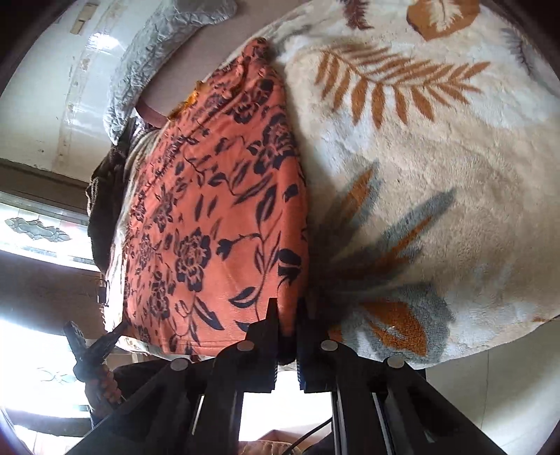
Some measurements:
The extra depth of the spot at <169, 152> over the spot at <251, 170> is 17.4 centimeters.
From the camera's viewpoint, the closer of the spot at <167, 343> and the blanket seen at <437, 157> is the blanket seen at <437, 157>.
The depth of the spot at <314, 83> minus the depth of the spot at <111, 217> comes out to -51.8 centimeters.
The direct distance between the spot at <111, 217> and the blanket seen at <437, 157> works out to 99.4 centimeters.
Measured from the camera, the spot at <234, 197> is 18.9 centimeters away.
